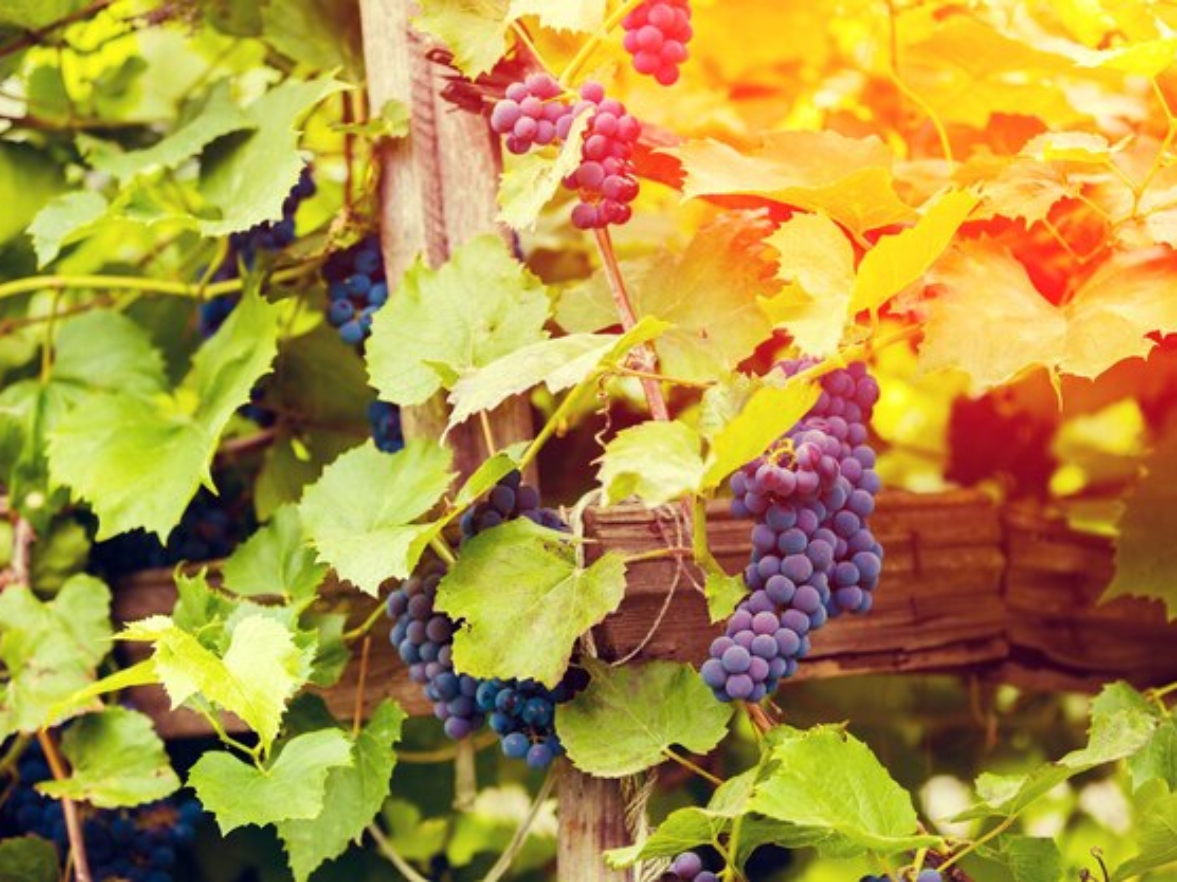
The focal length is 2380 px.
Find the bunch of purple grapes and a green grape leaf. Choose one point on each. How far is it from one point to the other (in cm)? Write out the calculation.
Bunch of purple grapes: pixel (803, 538), depth ~ 108.9 cm
Green grape leaf: pixel (161, 430), depth ~ 126.9 cm
Difference across the image ~ 33.3 cm
Depth difference = 126.9 - 108.9 = 18.0 cm
Total distance = sqrt(difference across the image**2 + depth difference**2) = sqrt(33.3**2 + 18.0**2) = 37.9 cm
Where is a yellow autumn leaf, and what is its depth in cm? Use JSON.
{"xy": [1053, 328], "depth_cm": 113.1}
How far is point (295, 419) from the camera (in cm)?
137.4
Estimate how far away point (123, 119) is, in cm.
143.3
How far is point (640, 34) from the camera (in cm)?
112.0
